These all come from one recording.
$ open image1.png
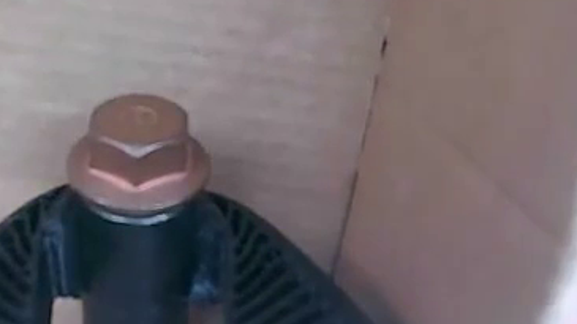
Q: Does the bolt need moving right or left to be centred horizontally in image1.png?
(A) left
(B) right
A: B
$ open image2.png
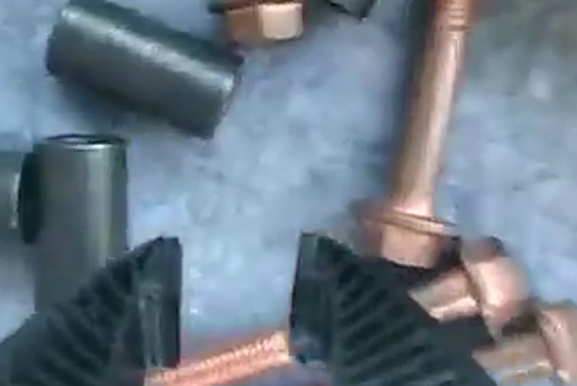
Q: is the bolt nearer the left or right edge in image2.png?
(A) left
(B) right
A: B
